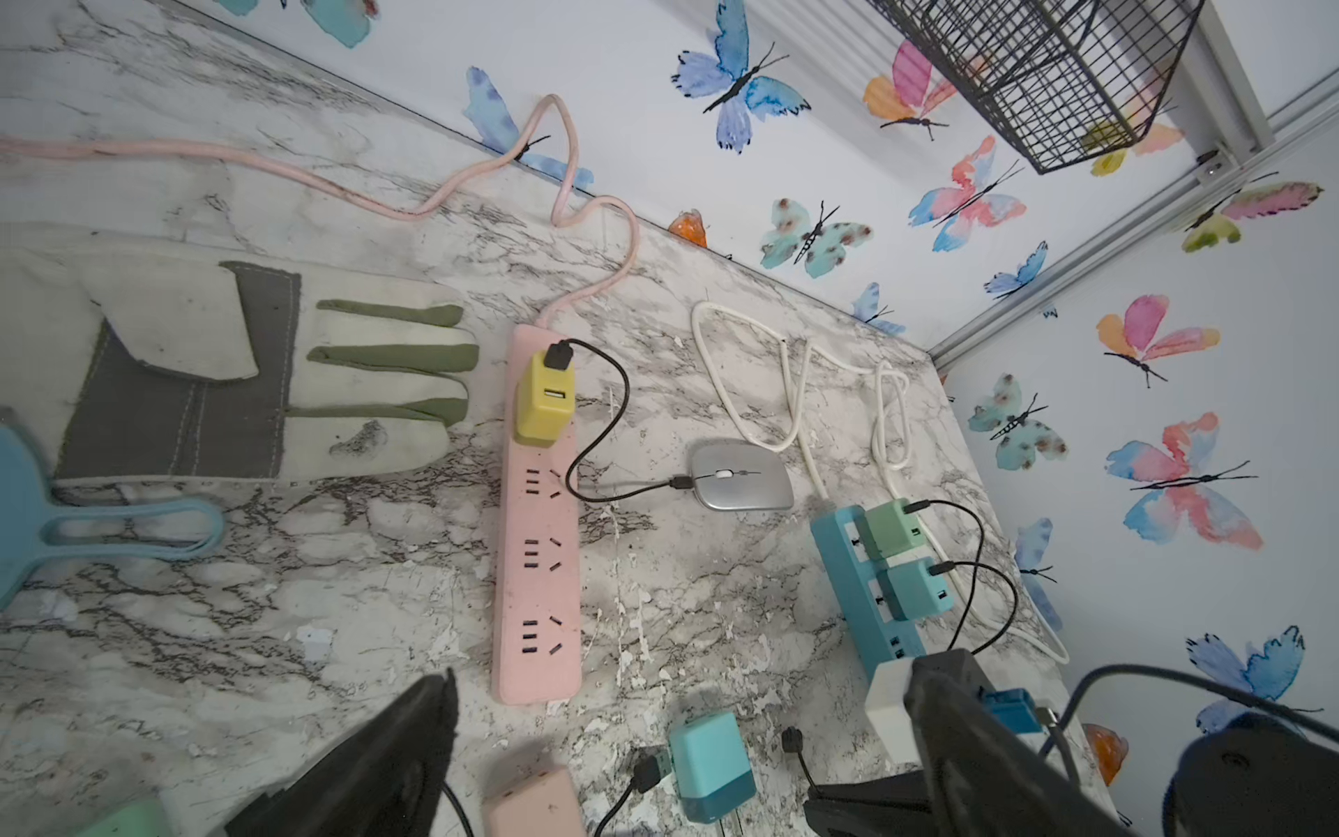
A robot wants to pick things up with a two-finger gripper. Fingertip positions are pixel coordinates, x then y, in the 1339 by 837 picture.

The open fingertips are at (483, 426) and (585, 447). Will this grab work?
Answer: Yes

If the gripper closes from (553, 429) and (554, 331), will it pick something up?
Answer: Yes

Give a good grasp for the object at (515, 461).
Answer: [[490, 434], [582, 443]]

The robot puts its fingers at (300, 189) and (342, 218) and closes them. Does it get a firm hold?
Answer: No

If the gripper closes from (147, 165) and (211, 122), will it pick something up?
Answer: No

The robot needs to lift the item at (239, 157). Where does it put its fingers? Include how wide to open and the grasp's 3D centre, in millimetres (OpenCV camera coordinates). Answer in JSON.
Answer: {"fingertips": [[229, 198], [281, 150]], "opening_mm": 57, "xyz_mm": [-274, -156, 307]}

